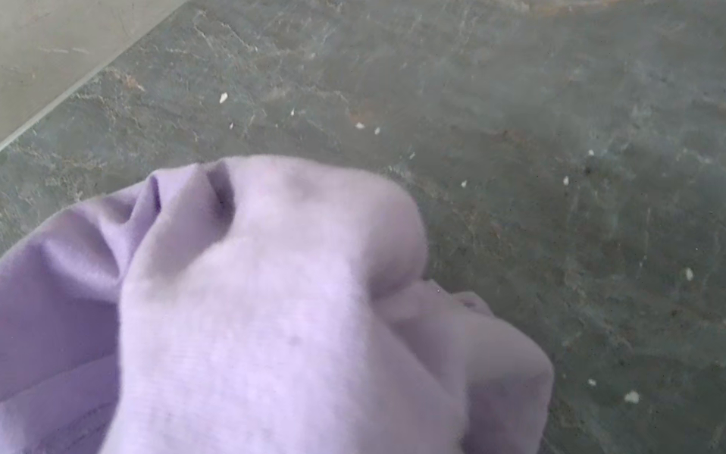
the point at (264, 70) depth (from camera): 0.429 m.
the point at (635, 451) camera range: 0.276 m.
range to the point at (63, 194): 0.409 m.
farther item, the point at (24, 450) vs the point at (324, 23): The point at (324, 23).
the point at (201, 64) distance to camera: 0.450 m.
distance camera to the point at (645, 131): 0.345 m.
